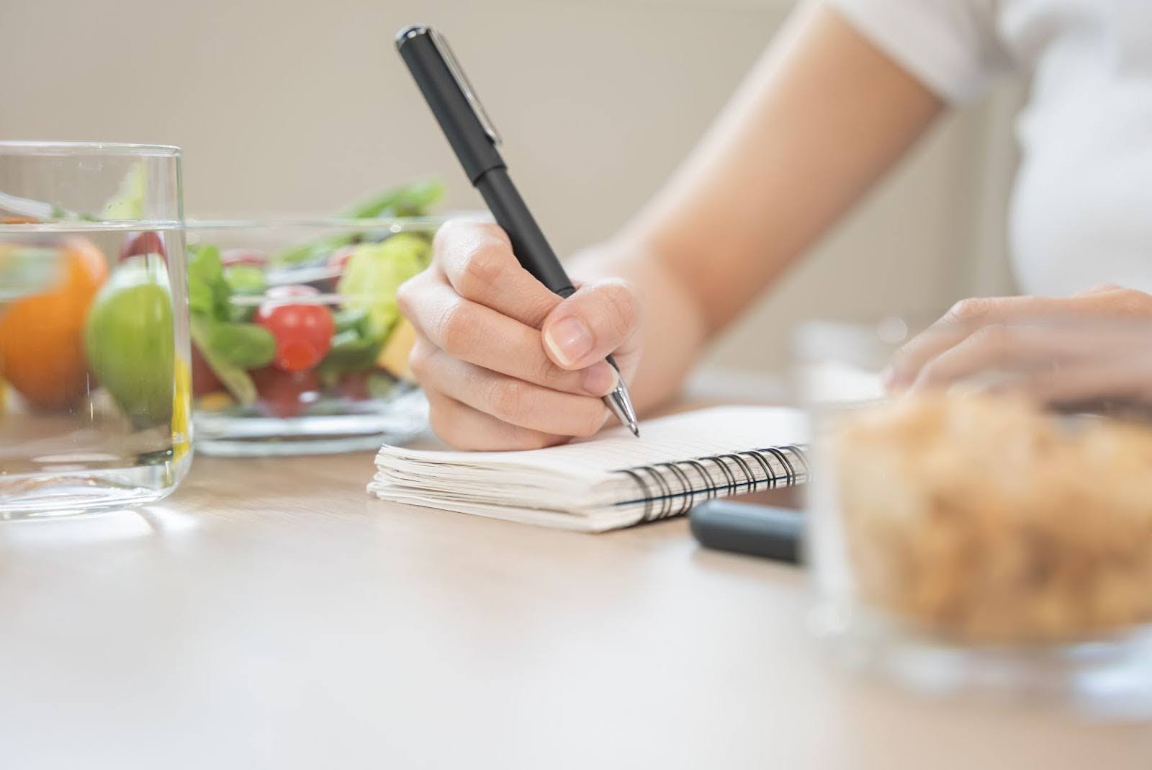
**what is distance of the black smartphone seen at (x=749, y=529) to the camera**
It's roughly 53.4 cm from the lens.

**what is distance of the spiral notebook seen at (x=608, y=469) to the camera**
It's roughly 57.4 cm from the lens.

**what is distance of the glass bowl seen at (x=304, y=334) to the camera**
It's roughly 70.6 cm from the lens.

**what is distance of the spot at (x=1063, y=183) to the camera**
It's roughly 82.5 cm from the lens.

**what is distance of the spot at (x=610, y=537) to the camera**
It's roughly 56.4 cm from the lens.

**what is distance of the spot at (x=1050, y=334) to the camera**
It's roughly 42.6 cm from the lens.

